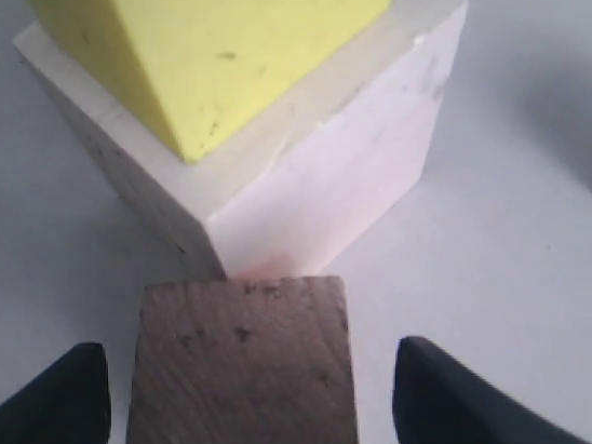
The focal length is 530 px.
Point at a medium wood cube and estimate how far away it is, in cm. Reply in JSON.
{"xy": [243, 393], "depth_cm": 11.6}
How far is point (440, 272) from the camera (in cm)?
17.5
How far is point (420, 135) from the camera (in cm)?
15.8
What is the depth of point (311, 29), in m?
0.107
